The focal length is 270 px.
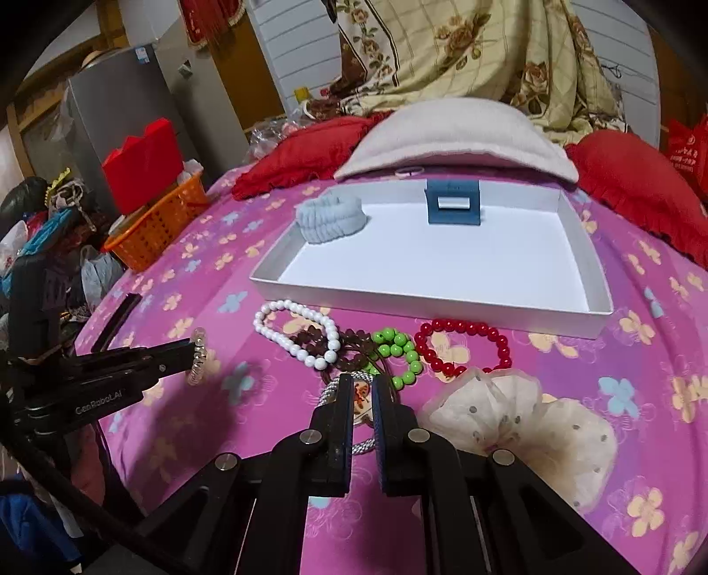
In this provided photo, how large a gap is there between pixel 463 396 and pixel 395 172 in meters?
0.43

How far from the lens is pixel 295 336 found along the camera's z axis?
0.781 feet

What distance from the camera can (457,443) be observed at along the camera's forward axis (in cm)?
12.6

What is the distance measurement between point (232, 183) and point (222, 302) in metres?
0.59

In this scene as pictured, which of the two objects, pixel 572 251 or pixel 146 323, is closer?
pixel 572 251

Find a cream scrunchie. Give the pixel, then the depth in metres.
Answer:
(522, 425), 0.123 metres

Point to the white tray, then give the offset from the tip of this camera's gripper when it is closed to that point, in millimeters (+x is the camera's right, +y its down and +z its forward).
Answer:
[398,301], offset (32, -47, 83)

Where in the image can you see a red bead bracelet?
(465, 350)

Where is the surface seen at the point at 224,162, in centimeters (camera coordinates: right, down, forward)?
(-89.0, -102.4, 148.1)

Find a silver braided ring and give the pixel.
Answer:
(327, 391)

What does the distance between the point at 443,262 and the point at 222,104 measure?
170.8cm

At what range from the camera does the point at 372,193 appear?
36.8cm

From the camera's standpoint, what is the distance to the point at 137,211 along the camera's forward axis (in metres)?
0.45

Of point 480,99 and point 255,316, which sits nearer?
point 255,316

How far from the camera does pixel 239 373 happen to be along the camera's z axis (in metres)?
0.23

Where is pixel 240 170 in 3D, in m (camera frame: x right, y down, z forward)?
(-0.412, -0.514, 0.810)

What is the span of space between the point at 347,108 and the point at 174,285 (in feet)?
2.67

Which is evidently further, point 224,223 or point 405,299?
point 224,223

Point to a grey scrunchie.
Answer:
[330,219]

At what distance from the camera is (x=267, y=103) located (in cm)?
104.6

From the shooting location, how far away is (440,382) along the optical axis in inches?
7.18

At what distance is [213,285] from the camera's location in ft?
1.17
